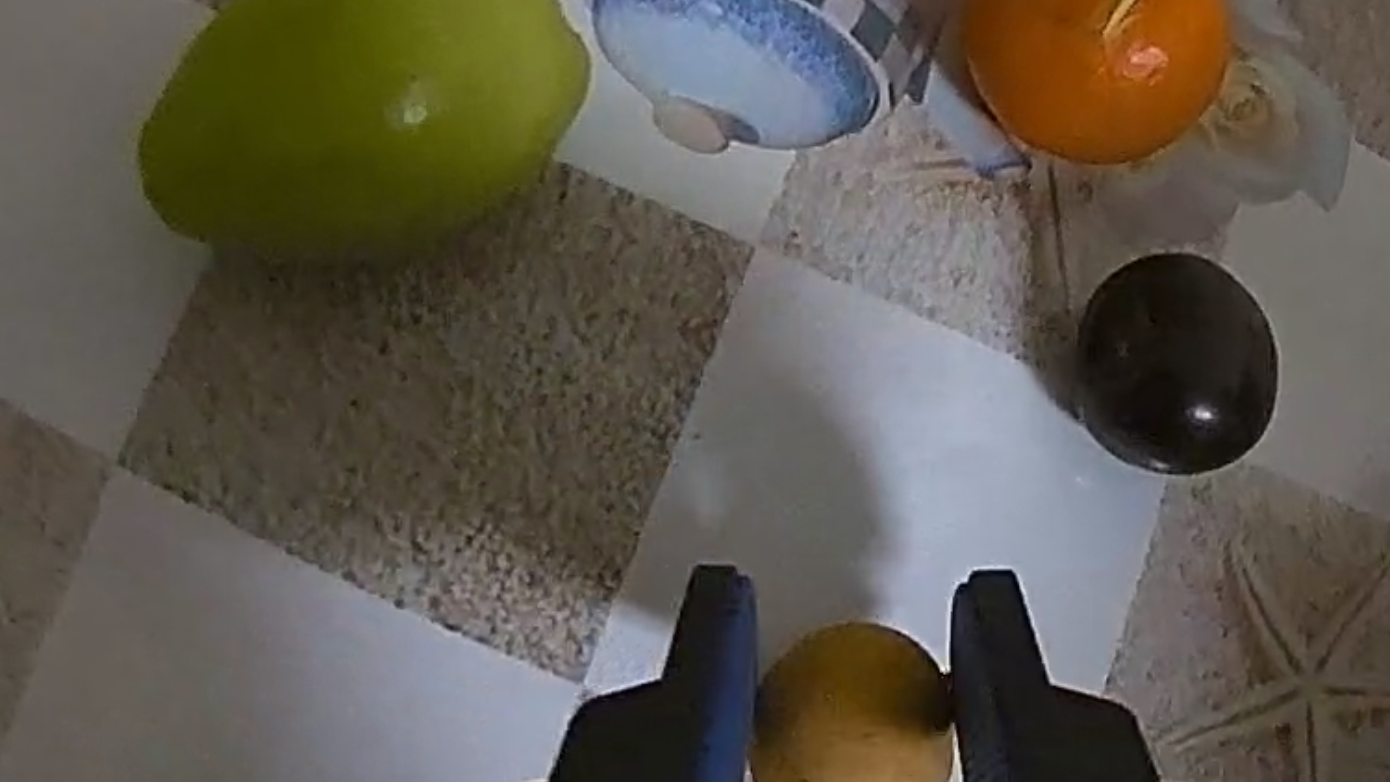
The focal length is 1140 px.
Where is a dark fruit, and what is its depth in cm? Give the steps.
Location: (1174, 345)
Endpoints: (1175, 252), (1175, 473)
Size in pixels = 473 − 252 = 221 px
Physical size ≈ 2.9 cm
Distance from the camera = focal length × physical size ÷ size in pixels = 1140 × 2.9 ÷ 221 = 15.0 cm
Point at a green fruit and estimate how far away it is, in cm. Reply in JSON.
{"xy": [391, 78], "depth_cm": 11.2}
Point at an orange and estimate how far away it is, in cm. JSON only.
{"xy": [1092, 19], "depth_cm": 13.9}
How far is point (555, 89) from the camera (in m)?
0.13
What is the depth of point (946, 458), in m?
0.15
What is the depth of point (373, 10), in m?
0.11
